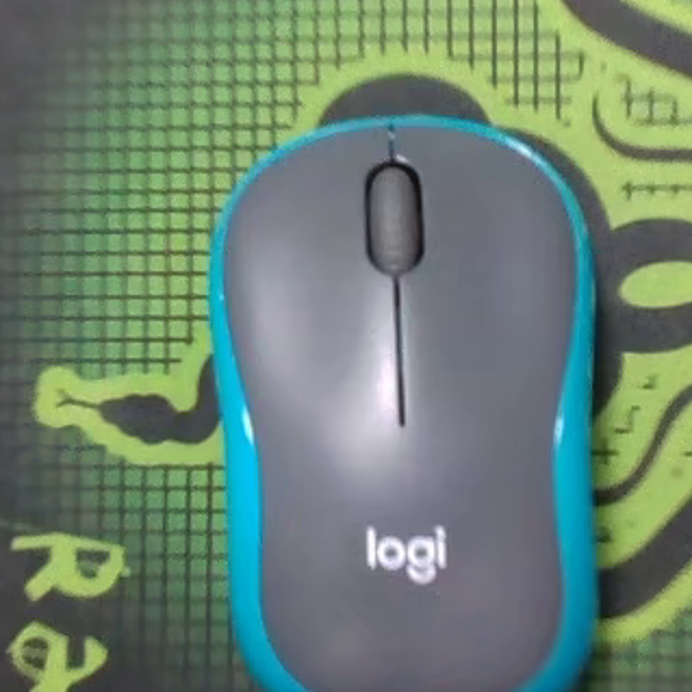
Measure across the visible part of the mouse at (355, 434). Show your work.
Physical size ≈ 5.1 cm
Edge pixels: (223, 436), (588, 431)
Size in the image = √((588 - 223)² + (436 - 431)²) = 365 px
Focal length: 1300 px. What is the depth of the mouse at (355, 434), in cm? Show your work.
Depth = focal length × physical size / size in the image = 1300 × 5.1 / 365 = 18.2 cm
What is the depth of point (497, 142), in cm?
19.8
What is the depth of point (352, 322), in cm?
18.4
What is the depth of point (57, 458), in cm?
21.7
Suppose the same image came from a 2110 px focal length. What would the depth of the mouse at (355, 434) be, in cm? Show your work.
Depth = focal length × physical size / size in the image = 2110 × 5.1 / 365 = 29.5 cm
